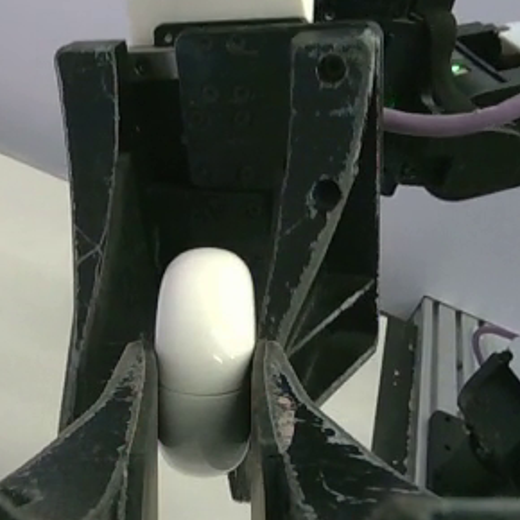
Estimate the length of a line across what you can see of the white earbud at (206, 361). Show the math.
Real size: about 4.6 cm
Opposite edges: (206, 248), (206, 474)
Size in pixels = 474 - 248 = 226 px
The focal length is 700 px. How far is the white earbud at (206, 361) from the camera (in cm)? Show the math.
Distance = focal length * real size / size in pixels = 700 * 4.6 / 226 = 14.2 cm
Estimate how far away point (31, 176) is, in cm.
82.3
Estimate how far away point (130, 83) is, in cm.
21.6
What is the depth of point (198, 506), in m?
0.525
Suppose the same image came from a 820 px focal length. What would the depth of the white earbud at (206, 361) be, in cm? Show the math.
Distance = focal length * real size / size in pixels = 820 * 4.6 / 226 = 16.7 cm
